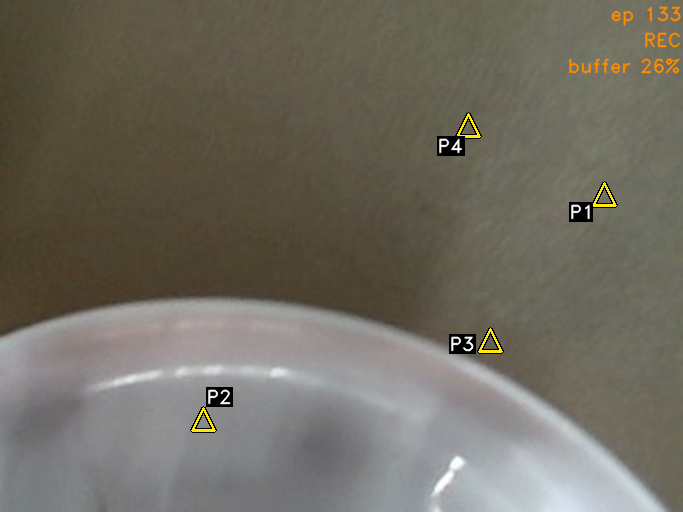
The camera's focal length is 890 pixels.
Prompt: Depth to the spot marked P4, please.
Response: 15.9 centimetres or so.

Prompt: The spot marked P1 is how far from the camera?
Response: It's about 15.9 centimetres away.

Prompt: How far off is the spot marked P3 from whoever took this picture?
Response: 15.9 centimetres from the camera.

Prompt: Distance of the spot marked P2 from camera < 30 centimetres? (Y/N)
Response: Y.

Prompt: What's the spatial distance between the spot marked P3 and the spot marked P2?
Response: Roughly 5.2 centimetres.

